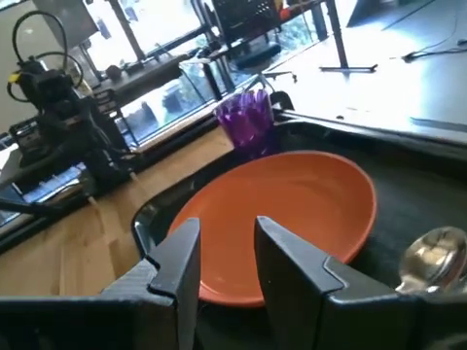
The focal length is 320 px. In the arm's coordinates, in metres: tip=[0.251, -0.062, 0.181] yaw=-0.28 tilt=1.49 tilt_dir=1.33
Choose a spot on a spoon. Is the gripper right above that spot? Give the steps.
Spoon: pixel (433, 262)
Spot straight below the gripper: below the picture
Error right in the picture ≈ 0.121 m
Error up in the picture ≈ 0.109 m
Picture right, in the arm's axes = (cos(yaw), sin(yaw)) = (cos(-0.28), sin(-0.28)) = (0.961, -0.276)
Picture up, in the arm's axes = (-sin(yaw), cos(yaw)) = (0.276, 0.961)
Move = error right × picture right + error up × picture up = 0.121 × (0.961, -0.276) + 0.109 × (0.276, 0.961) = (0.146, 0.071) m
Goal = tip + move = (0.251, -0.062) + (0.146, 0.071) = (0.397, 0.009) m
Length of the move = √(0.146² + 0.071²) = 0.162 m
Lined up (within 0.02 m)? 0.162 ≥ 0.02, so no
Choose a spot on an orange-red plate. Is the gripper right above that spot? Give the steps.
Orange-red plate: pixel (307, 189)
Spot straight below the gripper: below the picture
Error right in the picture ≈ 0.068 m
Error up in the picture ≈ 0.278 m
Picture right, in the arm's axes = (cos(yaw), sin(yaw)) = (cos(-0.28), sin(-0.28)) = (0.961, -0.276)
Picture up, in the arm's axes = (-sin(yaw), cos(yaw)) = (0.276, 0.961)
Move = error right × picture right + error up × picture up = 0.068 × (0.961, -0.276) + 0.278 × (0.276, 0.961) = (0.142, 0.248) m
Goal = tip + move = (0.251, -0.062) + (0.142, 0.248) = (0.393, 0.186) m
Length of the move = √(0.142² + 0.248²) = 0.286 m
Lined up (within 0.02 m)? 0.286 ≥ 0.02, so no
